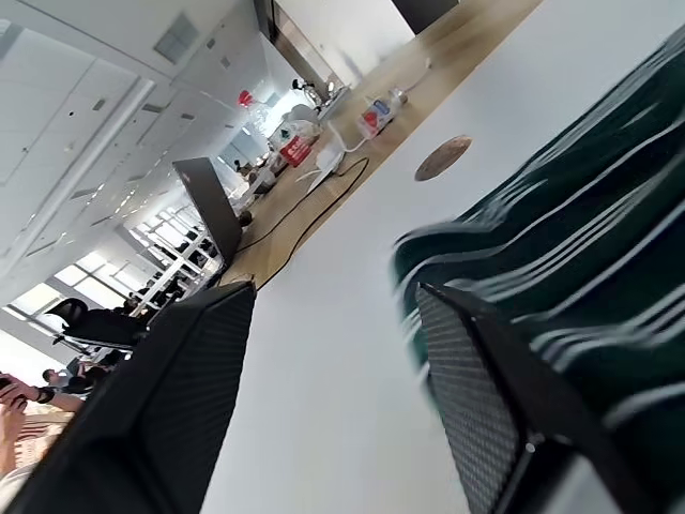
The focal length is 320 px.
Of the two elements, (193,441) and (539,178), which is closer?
(193,441)

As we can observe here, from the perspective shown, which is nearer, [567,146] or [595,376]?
[595,376]

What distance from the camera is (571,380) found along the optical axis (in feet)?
0.328

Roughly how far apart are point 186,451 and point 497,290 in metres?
0.134

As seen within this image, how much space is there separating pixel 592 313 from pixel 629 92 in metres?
0.137

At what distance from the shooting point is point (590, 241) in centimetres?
12.9

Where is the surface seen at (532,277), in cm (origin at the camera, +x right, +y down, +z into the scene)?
(8.0, 0.1, 13.8)

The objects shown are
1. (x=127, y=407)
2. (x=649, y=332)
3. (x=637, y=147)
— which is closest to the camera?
(x=127, y=407)

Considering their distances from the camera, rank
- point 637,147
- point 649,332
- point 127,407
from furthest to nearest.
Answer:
point 637,147 → point 649,332 → point 127,407

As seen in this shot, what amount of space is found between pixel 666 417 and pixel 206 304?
11.5cm

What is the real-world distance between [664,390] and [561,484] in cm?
6.4

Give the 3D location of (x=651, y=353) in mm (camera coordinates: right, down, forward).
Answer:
(86, 22, 90)

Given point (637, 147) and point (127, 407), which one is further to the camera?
point (637, 147)

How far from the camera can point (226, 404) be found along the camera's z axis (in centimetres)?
7.8

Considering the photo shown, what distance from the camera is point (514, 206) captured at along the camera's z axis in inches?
6.90

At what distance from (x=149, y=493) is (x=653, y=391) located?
11.9cm

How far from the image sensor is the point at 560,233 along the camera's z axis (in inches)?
5.61

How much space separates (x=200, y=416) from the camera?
0.068m

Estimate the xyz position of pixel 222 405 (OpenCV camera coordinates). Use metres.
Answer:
(-0.028, 0.031, 0.076)

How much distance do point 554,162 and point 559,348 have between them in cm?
11.4

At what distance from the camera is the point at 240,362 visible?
0.284 ft

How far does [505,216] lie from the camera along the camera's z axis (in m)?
0.175

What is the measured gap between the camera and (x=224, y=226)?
841 mm
